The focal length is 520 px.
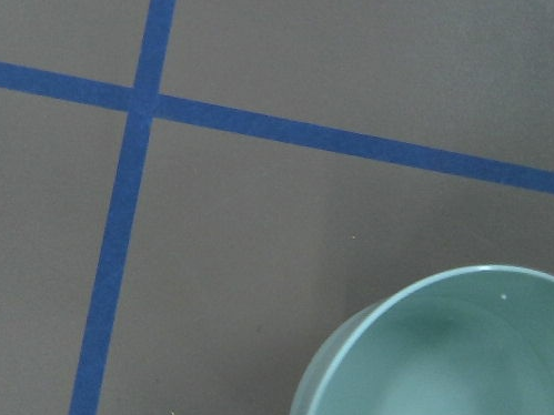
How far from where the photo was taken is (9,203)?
0.195 metres

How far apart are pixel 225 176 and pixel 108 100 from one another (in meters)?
0.056

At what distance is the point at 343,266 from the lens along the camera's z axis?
21.9 centimetres

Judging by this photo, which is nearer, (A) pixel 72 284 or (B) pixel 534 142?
(A) pixel 72 284

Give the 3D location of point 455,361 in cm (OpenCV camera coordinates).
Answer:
(7.2, 6.2, 21.3)

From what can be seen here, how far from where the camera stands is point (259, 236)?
0.213 meters

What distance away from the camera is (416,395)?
21.2 centimetres

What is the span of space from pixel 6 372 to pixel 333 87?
17.3cm

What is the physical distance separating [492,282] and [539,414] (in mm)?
64

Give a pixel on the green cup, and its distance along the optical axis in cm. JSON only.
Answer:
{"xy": [456, 363], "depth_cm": 21.3}

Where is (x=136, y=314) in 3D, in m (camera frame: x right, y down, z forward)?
(-0.056, 0.042, 0.202)

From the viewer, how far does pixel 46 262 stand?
19.7 centimetres

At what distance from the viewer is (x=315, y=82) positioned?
0.219m

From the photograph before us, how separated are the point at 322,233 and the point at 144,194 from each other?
0.246ft

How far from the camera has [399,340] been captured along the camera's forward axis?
20.9cm

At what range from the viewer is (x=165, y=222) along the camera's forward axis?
20.6cm

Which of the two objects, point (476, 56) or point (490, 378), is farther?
point (476, 56)
